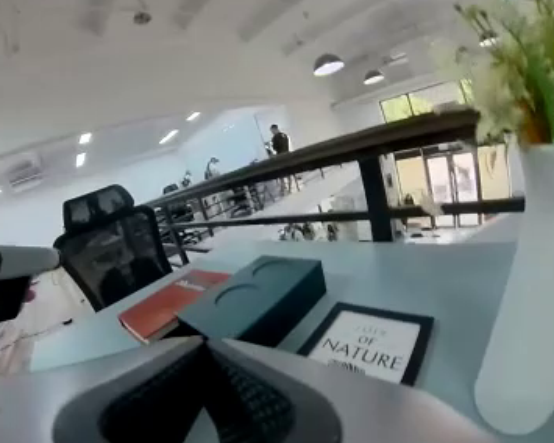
Operator: Estimate how far from the lens the box at (x=256, y=295) is. (in m)
Robot: Approximately 0.38 m.
Operator: What's the depth to pixel (x=234, y=333) in m?
Robot: Approximately 0.29 m.
Operator: Which object has the greater depth, pixel (x=281, y=145) or pixel (x=161, y=13)?
Robot: Pixel (x=281, y=145).
